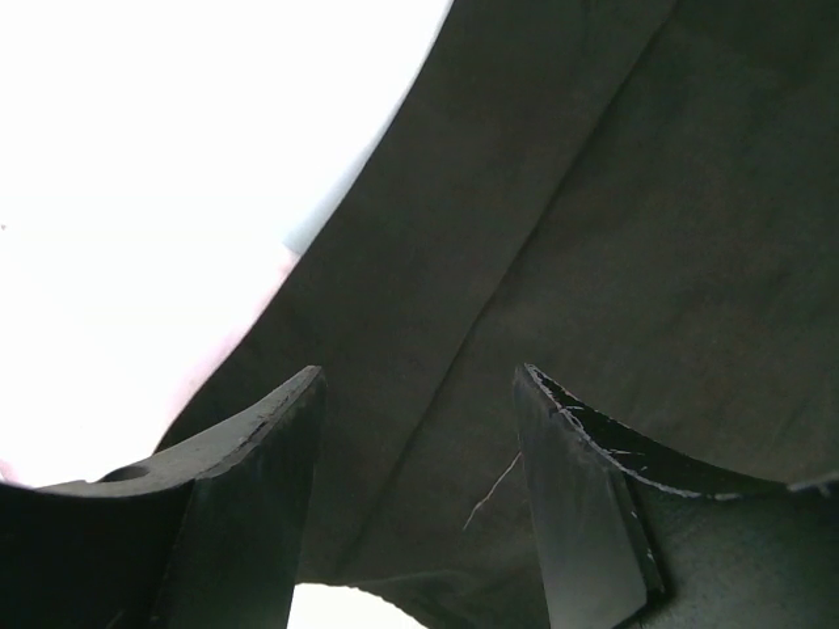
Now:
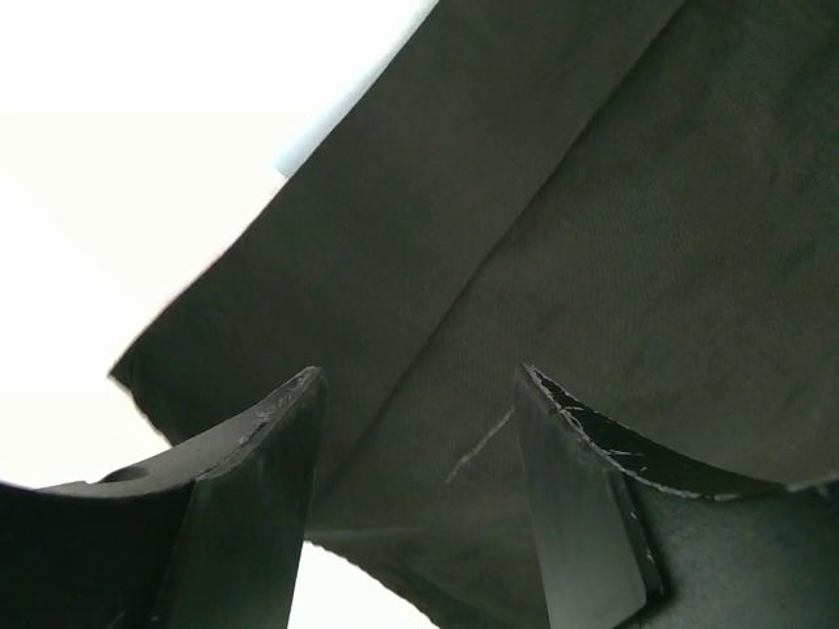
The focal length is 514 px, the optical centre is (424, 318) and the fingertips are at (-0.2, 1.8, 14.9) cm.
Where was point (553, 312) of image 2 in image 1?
[547, 359]
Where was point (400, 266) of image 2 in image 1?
[400, 334]
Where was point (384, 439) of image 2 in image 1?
[403, 492]
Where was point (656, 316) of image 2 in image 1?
[646, 353]
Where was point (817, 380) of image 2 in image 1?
[816, 398]
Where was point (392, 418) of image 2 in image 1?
[408, 473]
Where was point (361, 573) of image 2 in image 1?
[396, 610]
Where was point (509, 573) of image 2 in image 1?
[533, 605]
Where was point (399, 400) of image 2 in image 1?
[412, 455]
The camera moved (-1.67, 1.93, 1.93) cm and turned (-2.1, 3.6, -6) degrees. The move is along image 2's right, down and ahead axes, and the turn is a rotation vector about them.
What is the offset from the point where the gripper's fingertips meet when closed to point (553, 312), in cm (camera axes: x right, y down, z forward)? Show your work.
Same point in image 1: (547, 359)
Lens distortion: small
With the camera's turn undone = (547, 359) rotated by (2.1, -3.6, 6) degrees = (509, 350)
Disparity in x = 509 - 553 = -44 px
Pixels from centre = 509 - 424 = 85 px
Depth = (focal length * move right - pixels from centre * move ahead) / disparity = (514 * (-1.67) - 85 * 1.93) / (-44) = (-858.38 - 164.05) / (-44) = -1022.43 / (-44) = 23.2 cm
Right of the camera = (x - centre x) * depth / focal length = (553 - 424) * 23.2 / 514 = 5.8 cm
Down from the camera = (y - centre y) * depth / focal length = (312 - 318) * 23.2 / 514 = -0.3 cm
Offset = (right, down, depth) - fingertips = (5.8, -0.3, 23.2) - (-0.2, 1.8, 14.9) = (6.0, -2.1, 8.3) cm
Between the fingers? no
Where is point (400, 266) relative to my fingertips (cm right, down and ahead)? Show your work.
Same point in image 1: (400, 334)
Lens distortion: small
With the camera's turn undone = (400, 334) rotated by (2.1, -3.6, 6) degrees = (367, 311)
Disparity in y = 311 - 266 = 45 px
Pixels from centre = 311 - 318 = -7 px
Depth = (focal length * move down - pixels from centre * move ahead) / disparity = (514 * 1.93 - (-7) * 1.93) / 45 = (992.02 - (-13.51)) / 45 = 1005.53 / 45 = 22.3 cm
Right of the camera = (x - centre x) * depth / focal length = (400 - 424) * 22.3 / 514 = -1.0 cm
Down from the camera = (y - centre y) * depth / focal length = (266 - 318) * 22.3 / 514 = -2.3 cm
Offset = (right, down, depth) - fingertips = (-1.0, -2.3, 22.3) - (-0.2, 1.8, 14.9) = (-0.8, -4.1, 7.4) cm
Between the fingers? no
